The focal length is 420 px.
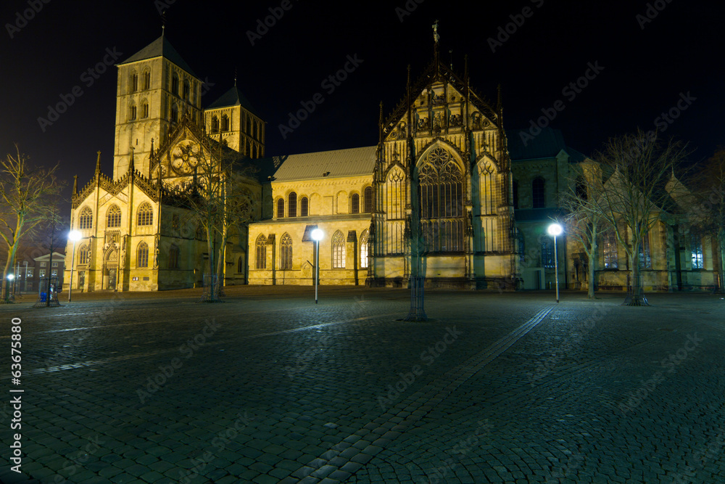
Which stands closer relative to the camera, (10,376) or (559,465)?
(559,465)

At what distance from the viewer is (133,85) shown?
62188mm

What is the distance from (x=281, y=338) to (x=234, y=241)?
44620 mm

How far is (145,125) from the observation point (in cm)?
6034

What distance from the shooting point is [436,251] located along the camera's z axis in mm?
40875

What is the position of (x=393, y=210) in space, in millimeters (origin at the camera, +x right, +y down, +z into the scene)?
(3047, -3082, 41750)

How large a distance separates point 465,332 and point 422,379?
5.43 m

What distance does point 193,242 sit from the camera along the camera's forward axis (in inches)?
1837

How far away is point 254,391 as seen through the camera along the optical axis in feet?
19.8

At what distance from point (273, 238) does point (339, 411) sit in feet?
157

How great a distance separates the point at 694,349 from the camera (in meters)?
9.58

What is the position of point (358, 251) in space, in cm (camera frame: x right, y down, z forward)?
(-45, 107, 4800)

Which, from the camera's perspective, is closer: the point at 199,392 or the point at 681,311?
the point at 199,392

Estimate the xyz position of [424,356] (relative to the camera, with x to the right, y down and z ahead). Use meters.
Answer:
(1.24, 2.29, 8.45)

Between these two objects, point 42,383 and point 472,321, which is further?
point 472,321

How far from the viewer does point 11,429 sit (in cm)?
457

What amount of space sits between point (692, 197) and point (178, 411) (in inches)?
1848

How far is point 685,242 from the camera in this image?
1563 inches

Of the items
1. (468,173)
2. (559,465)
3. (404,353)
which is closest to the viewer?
(559,465)

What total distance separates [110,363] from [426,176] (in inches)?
1450

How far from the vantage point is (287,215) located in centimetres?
5466

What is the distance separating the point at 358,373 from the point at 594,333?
314 inches

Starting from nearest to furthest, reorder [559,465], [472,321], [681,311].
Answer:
[559,465]
[472,321]
[681,311]
